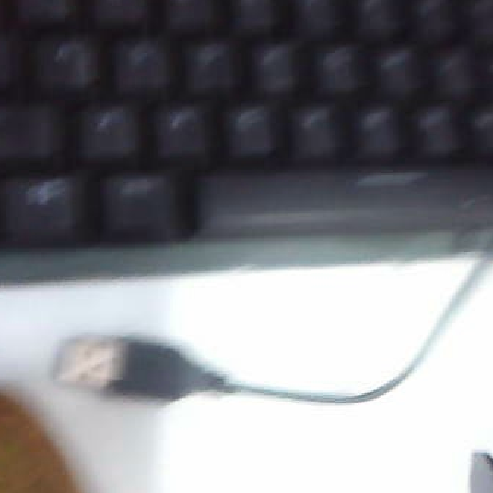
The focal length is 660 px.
1. In order to align with the loose USB plug at (x=121, y=367), should the arm translate left or right?
Left
2. How far forward, along the gripper's axis, is the loose USB plug at (x=121, y=367) from the tips of the jaws?
0.073 meters
